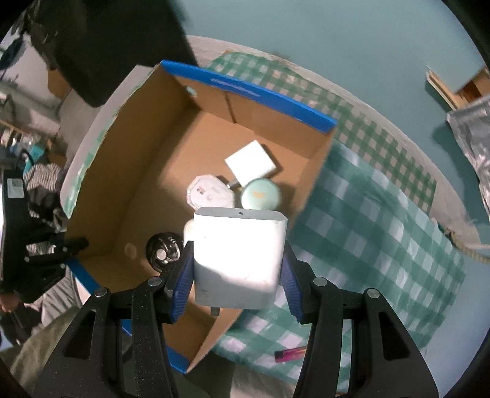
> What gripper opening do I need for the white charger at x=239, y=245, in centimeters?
4.9 cm
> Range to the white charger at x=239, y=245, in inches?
Somewhere near 3.8 in.
